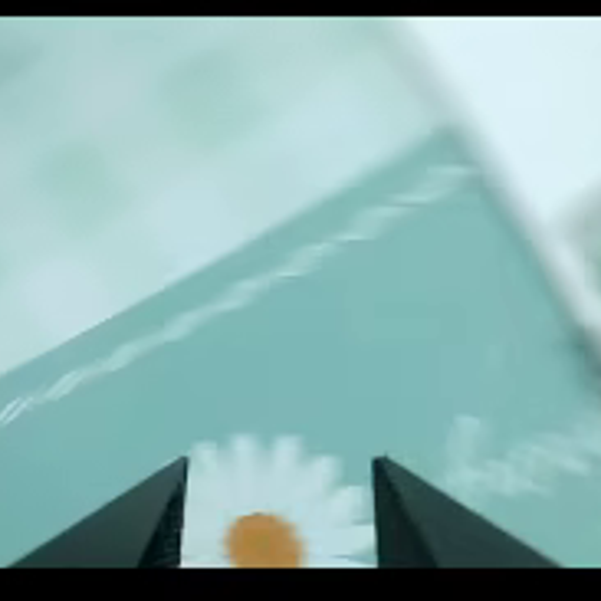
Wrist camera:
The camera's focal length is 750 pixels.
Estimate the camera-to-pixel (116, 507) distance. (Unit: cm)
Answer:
I'd estimate 15.6 cm.
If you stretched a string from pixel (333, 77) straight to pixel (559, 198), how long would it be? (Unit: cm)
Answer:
My estimate is 11.6 cm.
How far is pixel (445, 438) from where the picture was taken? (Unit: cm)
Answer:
36.1 cm from the camera.
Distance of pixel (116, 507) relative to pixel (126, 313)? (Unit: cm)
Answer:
I'd say 23.1 cm.
